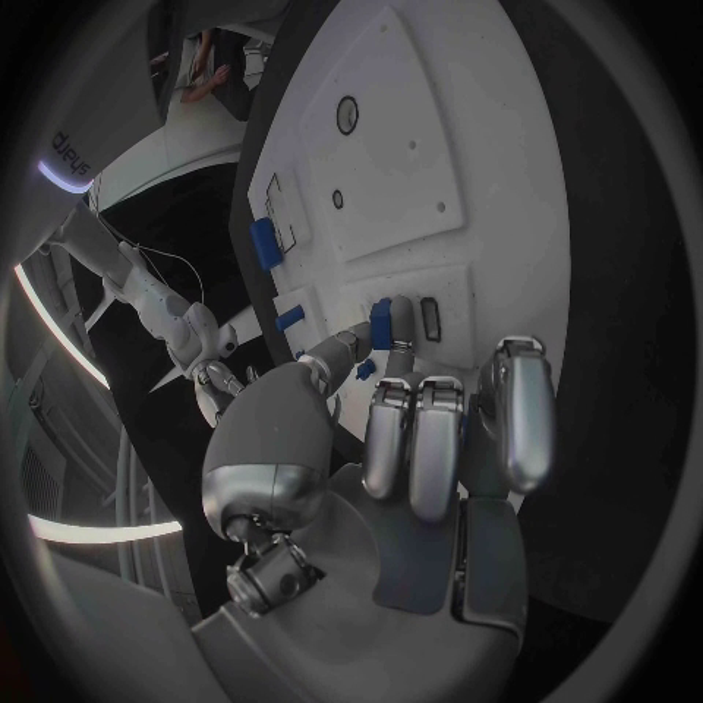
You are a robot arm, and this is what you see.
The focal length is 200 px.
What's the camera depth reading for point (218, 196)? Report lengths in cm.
105.6 cm
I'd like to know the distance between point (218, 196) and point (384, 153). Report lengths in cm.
163.7 cm
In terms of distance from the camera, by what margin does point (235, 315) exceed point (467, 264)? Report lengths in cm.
121.2 cm
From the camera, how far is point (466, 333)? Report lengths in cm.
9.4 cm
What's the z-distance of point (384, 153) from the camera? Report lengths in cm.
8.5 cm
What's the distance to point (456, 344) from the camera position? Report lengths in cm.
10.3 cm
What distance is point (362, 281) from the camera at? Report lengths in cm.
14.4 cm
